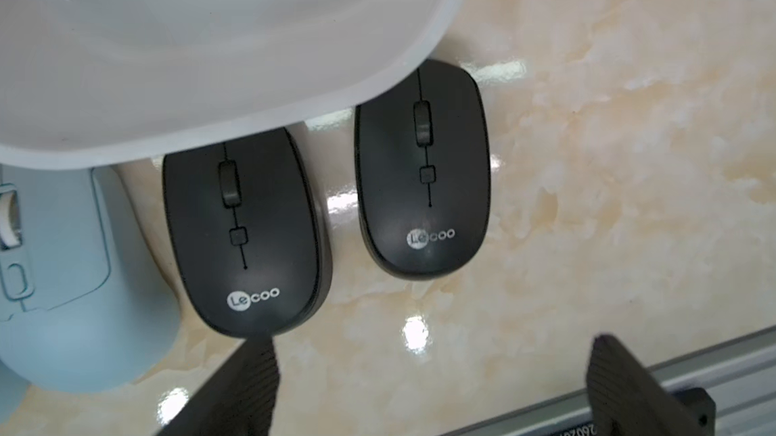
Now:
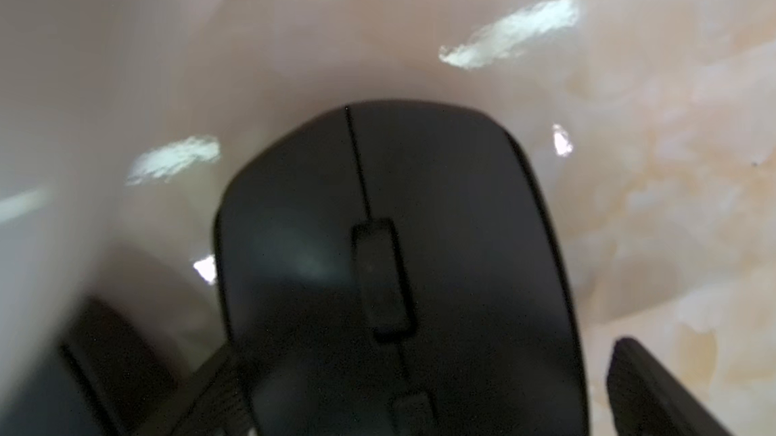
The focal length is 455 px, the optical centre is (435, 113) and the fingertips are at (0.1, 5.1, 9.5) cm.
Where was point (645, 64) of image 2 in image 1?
[529, 64]
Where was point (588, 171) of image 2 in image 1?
[505, 105]
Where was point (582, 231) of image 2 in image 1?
[500, 133]
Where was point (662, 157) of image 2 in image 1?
[535, 103]
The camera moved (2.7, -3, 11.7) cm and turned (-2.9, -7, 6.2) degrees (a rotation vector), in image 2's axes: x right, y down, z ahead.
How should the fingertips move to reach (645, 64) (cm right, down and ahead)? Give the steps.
Same point in image 1: (529, 64)
Lens distortion: small
With the camera's turn undone = (529, 64) rotated by (2.9, 7, -6.2) degrees = (582, 25)
Disparity in x = 582 - 645 = -63 px
Pixels from centre = 582 - 435 = 147 px
Depth = (focal length · move right - pixels from centre · move ahead) / disparity = (455 · 2.7 - 147 · 11.7) / (-63) = (1228.5 - 1719.9) / (-63) = -491.4 / (-63) = 7.8 cm
Right of the camera = (x - centre x) · depth / focal length = (645 - 435) · 7.8 / 455 = 3.6 cm
Down from the camera = (y - centre y) · depth / focal length = (64 - 113) · 7.8 / 455 = -0.8 cm
Offset = (right, down, depth) - fingertips = (3.6, -0.8, 7.8) - (0.1, 5.1, 9.5) = (3.5, -5.9, -1.7) cm
Between the fingers? no
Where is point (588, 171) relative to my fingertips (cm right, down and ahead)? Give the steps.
Same point in image 1: (505, 105)
Lens distortion: small
With the camera's turn undone = (505, 105) rotated by (2.9, 7, -6.2) degrees = (561, 71)
Disparity in y = 71 - 171 = -100 px
Pixels from centre = 71 - 113 = -42 px
Depth = (focal length · move down - pixels from centre · move ahead) / disparity = (455 · (-3) - (-42) · 11.7) / (-100) = (-1365 - (-491.4)) / (-100) = -873.6 / (-100) = 8.7 cm
Right of the camera = (x - centre x) · depth / focal length = (588 - 435) · 8.7 / 455 = 2.9 cm
Down from the camera = (y - centre y) · depth / focal length = (171 - 113) · 8.7 / 455 = 1.1 cm
Offset = (right, down, depth) - fingertips = (2.9, 1.1, 8.7) - (0.1, 5.1, 9.5) = (2.8, -4.0, -0.8) cm
Between the fingers? no
